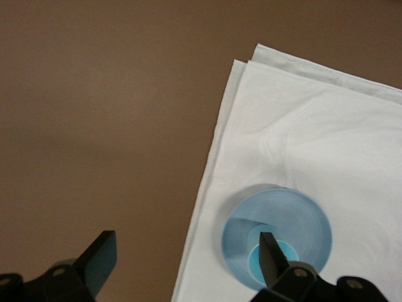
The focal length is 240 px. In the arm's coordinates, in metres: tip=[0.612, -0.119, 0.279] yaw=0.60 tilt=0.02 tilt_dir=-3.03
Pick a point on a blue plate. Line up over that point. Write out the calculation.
Blue plate: pixel (276, 217)
Going straight down, the gripper lands at: (200, 175)
Error right in the image ~ 0.138 m
Error up in the image ~ -0.078 m
Image right, in the arm's axes = (cos(yaw), sin(yaw)) = (cos(0.60), sin(0.60)) = (0.825, 0.565)
Image up, in the arm's axes = (-sin(yaw), cos(yaw)) = (-0.565, 0.825)
Move = error right * image right + error up * image up = 0.138 * (0.825, 0.565) + (-0.078) * (-0.565, 0.825) = (0.158, 0.014) m
New position = tip + move = (0.612, -0.119) + (0.158, 0.014) = (0.770, -0.105) m
Distance to move = sqrt(0.158**2 + 0.014**2) = 0.159 m
Lined up to begin with (within 0.02 m)? 0.159 >= 0.02, so no
